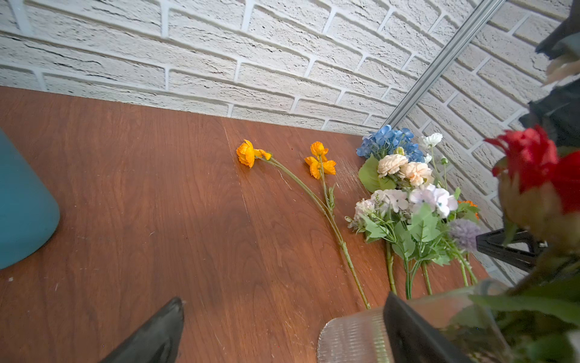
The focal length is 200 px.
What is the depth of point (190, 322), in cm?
22.9
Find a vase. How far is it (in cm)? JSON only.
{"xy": [353, 339], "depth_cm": 22.7}
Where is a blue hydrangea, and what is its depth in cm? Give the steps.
Position in the image: (379, 145)
Edge pixels: (362, 140), (417, 144)
Size in the image = √((417 − 362)² + (144 − 140)²) = 55 px
Real size ≈ 14.8 cm
Depth = focal length × real size ÷ size in the image = 200 × 14.8 ÷ 55 = 53.8 cm
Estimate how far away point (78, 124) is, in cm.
32.5
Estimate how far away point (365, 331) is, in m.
0.22
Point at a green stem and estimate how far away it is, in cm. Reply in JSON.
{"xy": [426, 273], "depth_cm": 41.8}
